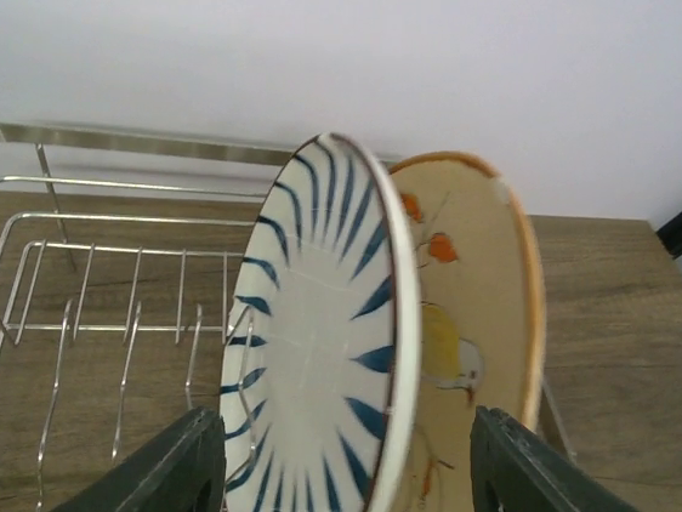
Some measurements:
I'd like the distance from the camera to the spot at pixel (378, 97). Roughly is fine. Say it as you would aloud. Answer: Thirty-four centimetres
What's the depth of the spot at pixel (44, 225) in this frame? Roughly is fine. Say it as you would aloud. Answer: Thirty-six centimetres
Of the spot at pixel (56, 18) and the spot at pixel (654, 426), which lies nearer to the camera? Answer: The spot at pixel (56, 18)
